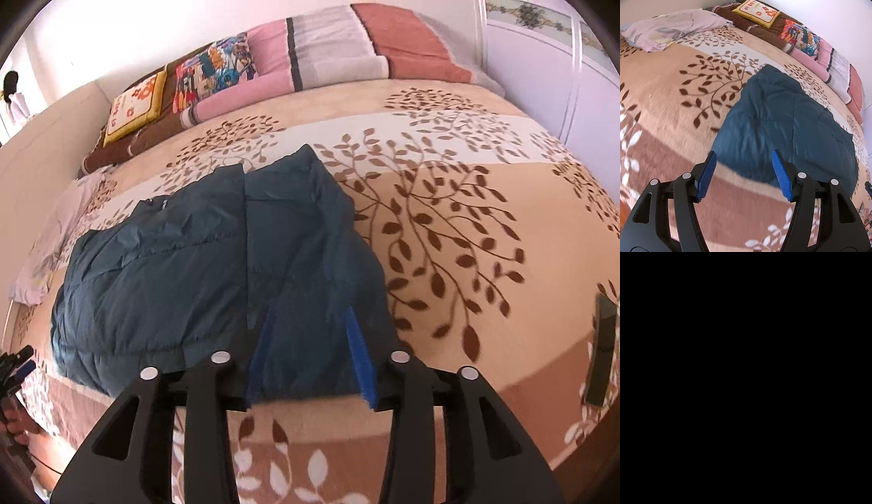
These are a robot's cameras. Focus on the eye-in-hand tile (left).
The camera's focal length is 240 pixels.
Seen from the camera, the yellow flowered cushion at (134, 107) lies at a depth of 75.4 centimetres.
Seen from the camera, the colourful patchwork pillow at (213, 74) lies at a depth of 69.4 centimetres.
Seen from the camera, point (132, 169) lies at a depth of 67.7 centimetres.
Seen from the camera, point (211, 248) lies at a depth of 21.2 centimetres.
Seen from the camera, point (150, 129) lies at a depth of 74.2 centimetres.
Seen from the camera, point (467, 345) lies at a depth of 18.3 centimetres.
